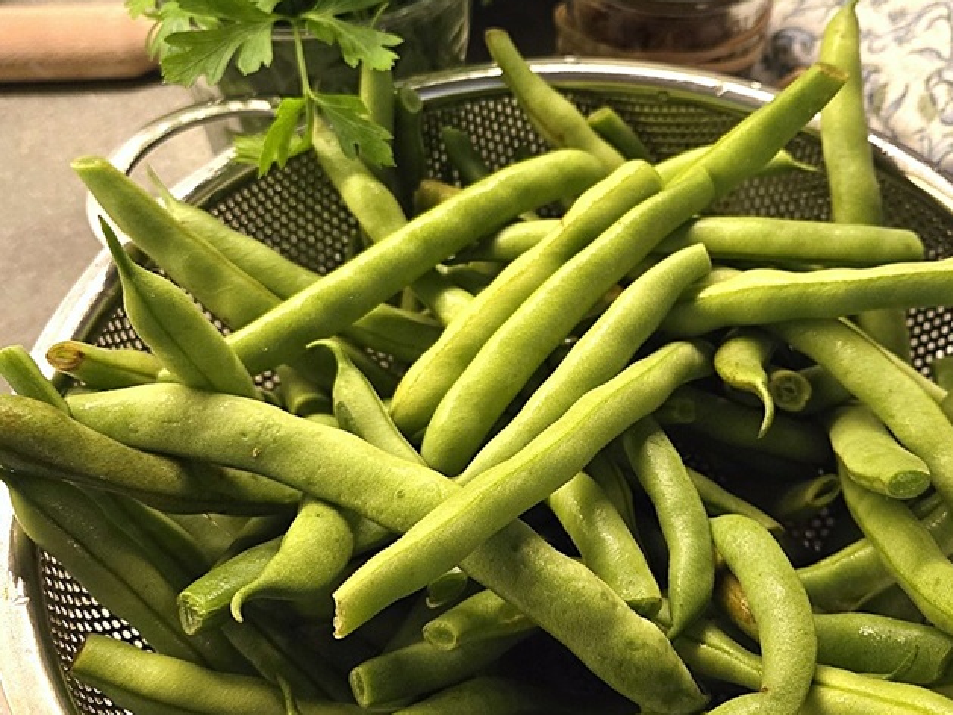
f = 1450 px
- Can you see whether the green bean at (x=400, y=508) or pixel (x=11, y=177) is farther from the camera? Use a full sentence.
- Of the green bean at (x=400, y=508) and pixel (x=11, y=177), the camera is farther from pixel (x=11, y=177).
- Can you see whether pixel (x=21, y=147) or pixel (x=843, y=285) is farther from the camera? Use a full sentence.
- Of pixel (x=21, y=147) and pixel (x=843, y=285), the camera is farther from pixel (x=21, y=147).
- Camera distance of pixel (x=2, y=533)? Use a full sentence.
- The range from the camera to pixel (x=2, y=533) is 31.2 centimeters.
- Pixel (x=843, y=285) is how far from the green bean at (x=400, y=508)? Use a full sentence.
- A string stretched from the green bean at (x=400, y=508) to pixel (x=843, y=285) would measure 11.2 centimeters.
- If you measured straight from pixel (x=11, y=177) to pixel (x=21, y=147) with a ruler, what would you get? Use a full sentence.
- The estimated distance from pixel (x=21, y=147) to pixel (x=11, y=177) is 1.5 centimeters.
